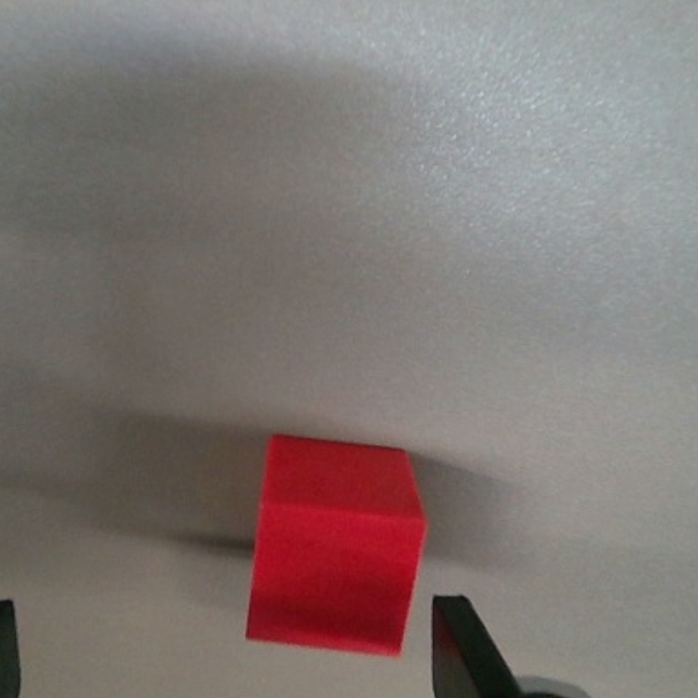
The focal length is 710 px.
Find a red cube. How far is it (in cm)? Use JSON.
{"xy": [342, 518], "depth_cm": 14.3}
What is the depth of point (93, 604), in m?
0.19
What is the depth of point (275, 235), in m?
0.16
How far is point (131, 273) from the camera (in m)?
0.16
